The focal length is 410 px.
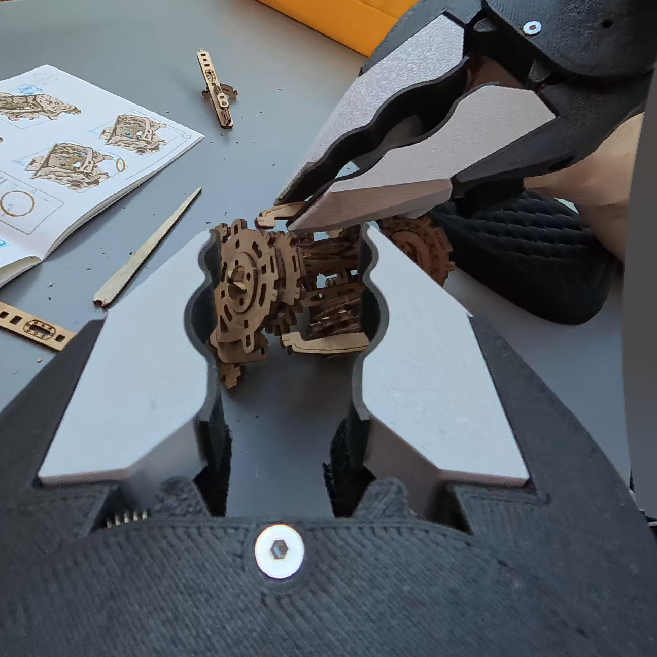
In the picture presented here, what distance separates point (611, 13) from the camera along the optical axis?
13.5 cm

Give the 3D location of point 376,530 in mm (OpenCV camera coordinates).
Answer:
(5, 25, 57)

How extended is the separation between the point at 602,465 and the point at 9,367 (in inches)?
7.71

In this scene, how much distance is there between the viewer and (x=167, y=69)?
318 mm

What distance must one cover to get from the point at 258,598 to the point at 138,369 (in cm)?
4.6

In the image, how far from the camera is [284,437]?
7.23 inches

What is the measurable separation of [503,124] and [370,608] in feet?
0.488

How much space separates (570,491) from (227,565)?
5.0cm

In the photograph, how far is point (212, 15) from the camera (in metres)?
0.407

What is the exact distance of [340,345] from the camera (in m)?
0.169

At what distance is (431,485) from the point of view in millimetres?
69

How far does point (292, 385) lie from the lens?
0.198 meters

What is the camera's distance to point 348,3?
41.6cm

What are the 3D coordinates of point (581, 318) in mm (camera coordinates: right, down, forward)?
(156, -11, 275)

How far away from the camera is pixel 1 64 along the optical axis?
258mm

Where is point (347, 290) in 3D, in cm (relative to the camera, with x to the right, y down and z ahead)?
(0.6, -1.7, 16.2)
